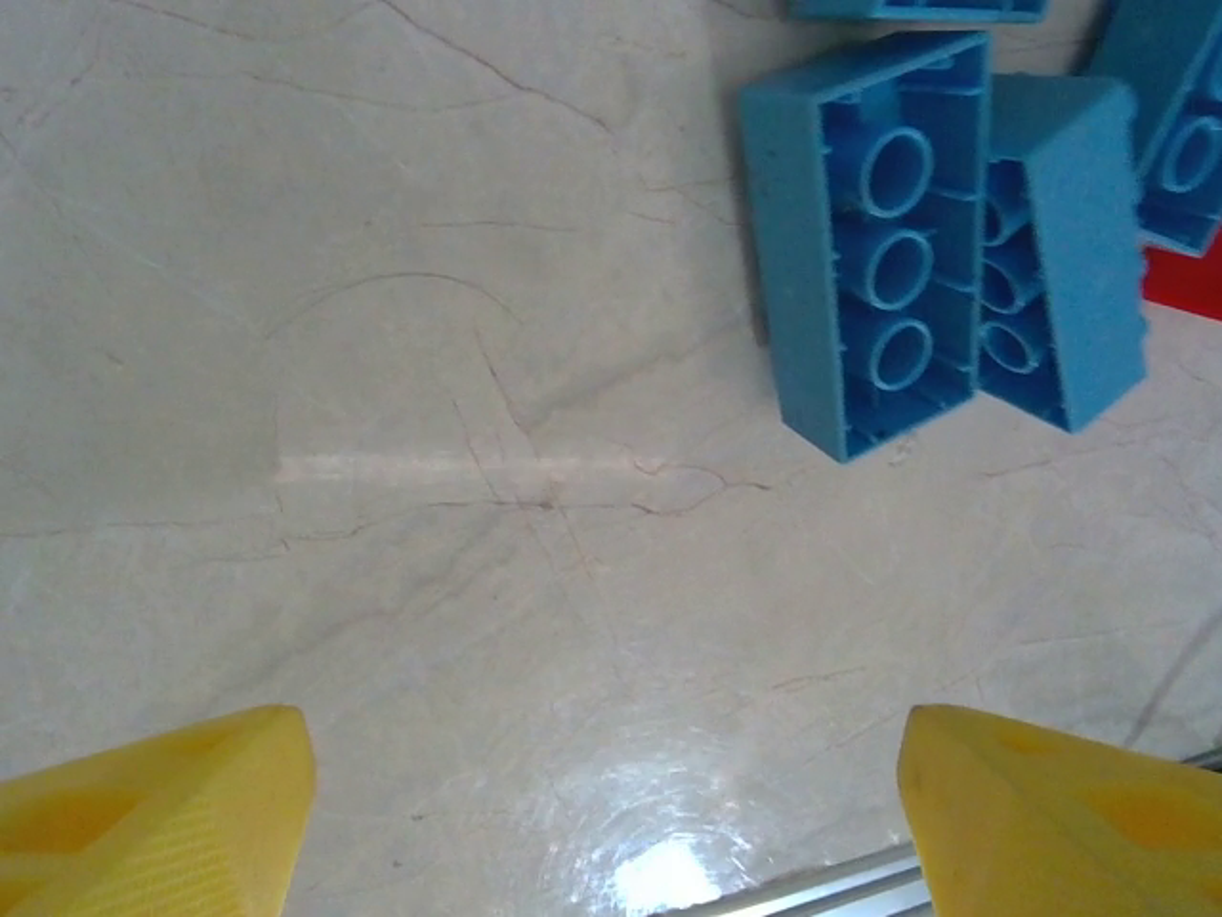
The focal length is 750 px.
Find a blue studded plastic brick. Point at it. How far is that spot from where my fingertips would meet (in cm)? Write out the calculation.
Where the fingertips would meet: pixel (606, 744), depth ≈ 9.3 cm
Blue studded plastic brick: pixel (867, 134), depth ≈ 10.9 cm
Forward = object depth − fingertip depth = 10.9 − 9.3 = 1.6 cm
Right of the fingertips ≈ 3.9 cm
Down from the fingertips ≈ -8.3 cm
Distance = √(forward² + right² + down²) = √(1.6² + 3.9² + (-8.3)²) = 9.3 cm
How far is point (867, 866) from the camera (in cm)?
27.7
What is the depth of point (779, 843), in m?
0.24
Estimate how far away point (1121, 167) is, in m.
0.12
